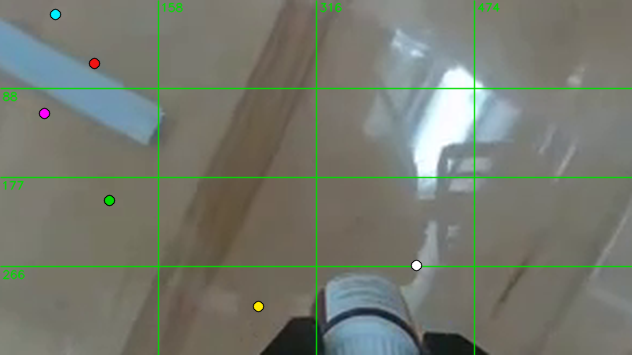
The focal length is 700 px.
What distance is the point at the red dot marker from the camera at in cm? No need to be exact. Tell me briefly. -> Looks like 15 centimetres.
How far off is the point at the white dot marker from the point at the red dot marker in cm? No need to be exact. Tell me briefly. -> 8 centimetres
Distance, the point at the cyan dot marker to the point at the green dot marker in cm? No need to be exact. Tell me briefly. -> I get 4 centimetres.
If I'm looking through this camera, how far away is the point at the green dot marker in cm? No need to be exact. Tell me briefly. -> About 15 centimetres from the camera.
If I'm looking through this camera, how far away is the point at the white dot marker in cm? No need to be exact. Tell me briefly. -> Approximately 16 centimetres.
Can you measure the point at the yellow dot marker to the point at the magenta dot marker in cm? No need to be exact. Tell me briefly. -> Roughly 6 centimetres in a straight line.
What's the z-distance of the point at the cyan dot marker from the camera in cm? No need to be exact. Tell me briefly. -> Somewhere near 15 centimetres.
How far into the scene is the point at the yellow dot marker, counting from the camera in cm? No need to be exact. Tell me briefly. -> 16 centimetres.
